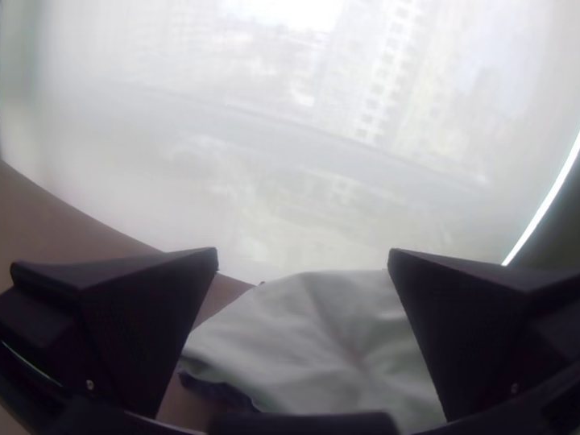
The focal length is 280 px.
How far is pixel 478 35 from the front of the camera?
0.308 meters

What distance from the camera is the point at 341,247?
61.4cm

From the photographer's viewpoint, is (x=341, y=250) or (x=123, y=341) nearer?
(x=123, y=341)

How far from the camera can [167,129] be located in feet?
1.881

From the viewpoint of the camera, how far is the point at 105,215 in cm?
72.8

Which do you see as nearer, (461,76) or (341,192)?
(461,76)

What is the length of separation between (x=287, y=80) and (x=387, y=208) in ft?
1.060

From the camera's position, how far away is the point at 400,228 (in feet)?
1.826

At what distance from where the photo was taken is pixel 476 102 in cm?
37.8

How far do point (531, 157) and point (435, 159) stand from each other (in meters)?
0.219

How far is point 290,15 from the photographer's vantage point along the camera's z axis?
0.398 metres

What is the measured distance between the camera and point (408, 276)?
0.088 meters

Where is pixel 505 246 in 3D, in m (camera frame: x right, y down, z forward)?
(0.496, 0.086, 0.499)

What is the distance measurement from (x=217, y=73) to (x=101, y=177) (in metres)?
0.483

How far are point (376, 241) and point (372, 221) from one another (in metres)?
0.052

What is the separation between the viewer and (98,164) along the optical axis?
66.0 centimetres

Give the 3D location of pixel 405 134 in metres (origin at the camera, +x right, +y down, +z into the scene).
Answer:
(0.212, -0.148, 0.460)

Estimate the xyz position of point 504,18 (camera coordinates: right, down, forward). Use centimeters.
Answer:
(36.5, -32.7, 26.6)

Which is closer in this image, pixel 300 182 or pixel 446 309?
pixel 446 309

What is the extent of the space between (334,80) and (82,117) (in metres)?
0.722

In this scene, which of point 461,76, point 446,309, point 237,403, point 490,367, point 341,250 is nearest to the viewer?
point 490,367

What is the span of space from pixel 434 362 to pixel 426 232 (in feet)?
1.754

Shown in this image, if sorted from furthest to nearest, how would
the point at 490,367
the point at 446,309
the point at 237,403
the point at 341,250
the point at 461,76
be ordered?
the point at 341,250
the point at 461,76
the point at 237,403
the point at 446,309
the point at 490,367
